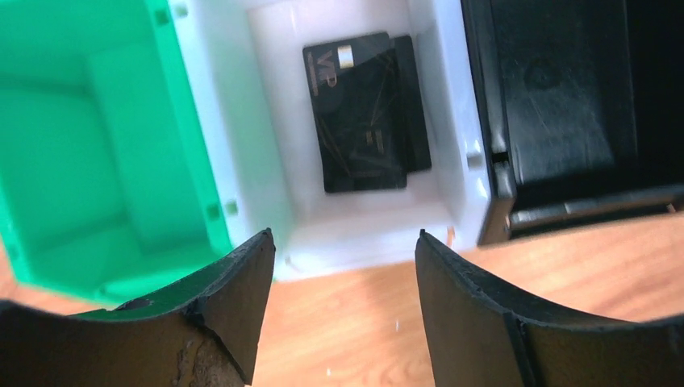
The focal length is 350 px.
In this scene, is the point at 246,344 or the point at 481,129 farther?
the point at 481,129

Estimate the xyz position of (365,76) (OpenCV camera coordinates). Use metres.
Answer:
(0.011, -0.073, 0.213)

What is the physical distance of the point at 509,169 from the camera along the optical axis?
14.4cm

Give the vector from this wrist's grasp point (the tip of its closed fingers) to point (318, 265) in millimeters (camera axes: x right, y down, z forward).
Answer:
(-16, 22, 53)

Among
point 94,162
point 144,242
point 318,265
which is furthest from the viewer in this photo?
point 144,242

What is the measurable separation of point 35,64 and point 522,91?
0.285 metres

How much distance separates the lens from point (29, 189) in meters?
0.184

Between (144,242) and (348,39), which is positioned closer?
(348,39)

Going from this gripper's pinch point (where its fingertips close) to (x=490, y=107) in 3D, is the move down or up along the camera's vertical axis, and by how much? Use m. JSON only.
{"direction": "up", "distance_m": 0.054}

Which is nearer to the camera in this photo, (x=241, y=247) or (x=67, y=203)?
(x=241, y=247)

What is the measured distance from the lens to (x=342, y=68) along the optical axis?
0.699ft

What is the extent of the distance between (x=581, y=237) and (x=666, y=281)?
0.062 metres

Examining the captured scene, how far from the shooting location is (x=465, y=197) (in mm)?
154

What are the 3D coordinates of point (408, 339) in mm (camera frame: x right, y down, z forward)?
(43, 102, 249)

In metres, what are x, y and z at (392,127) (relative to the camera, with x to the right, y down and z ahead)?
(0.027, -0.043, 0.216)

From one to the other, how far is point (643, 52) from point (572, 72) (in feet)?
0.113

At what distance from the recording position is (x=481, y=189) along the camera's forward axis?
0.488 feet

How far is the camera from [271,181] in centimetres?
20.0

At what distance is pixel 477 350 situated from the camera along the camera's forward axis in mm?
80

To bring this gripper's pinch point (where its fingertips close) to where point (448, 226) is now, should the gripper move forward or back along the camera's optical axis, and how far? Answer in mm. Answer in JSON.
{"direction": "forward", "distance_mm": 36}

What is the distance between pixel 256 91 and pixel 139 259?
0.148 m

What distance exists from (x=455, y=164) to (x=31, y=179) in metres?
0.222

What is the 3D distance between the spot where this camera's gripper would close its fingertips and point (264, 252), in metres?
0.036

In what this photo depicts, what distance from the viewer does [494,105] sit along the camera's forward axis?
140mm

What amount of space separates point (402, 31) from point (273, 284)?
0.189 meters

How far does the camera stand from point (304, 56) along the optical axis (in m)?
0.214

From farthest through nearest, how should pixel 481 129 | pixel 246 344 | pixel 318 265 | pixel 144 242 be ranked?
pixel 144 242
pixel 318 265
pixel 481 129
pixel 246 344
